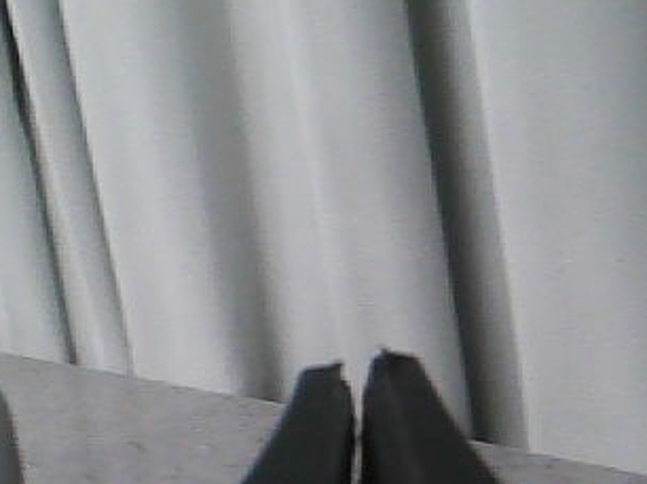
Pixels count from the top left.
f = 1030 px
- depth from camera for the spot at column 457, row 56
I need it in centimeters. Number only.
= 54.2
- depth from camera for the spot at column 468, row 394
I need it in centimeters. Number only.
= 59.1
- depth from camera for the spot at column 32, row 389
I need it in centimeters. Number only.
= 74.6
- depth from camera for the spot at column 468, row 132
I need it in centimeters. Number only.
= 54.6
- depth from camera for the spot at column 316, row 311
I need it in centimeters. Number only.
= 65.4
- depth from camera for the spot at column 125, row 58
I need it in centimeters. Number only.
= 64.7
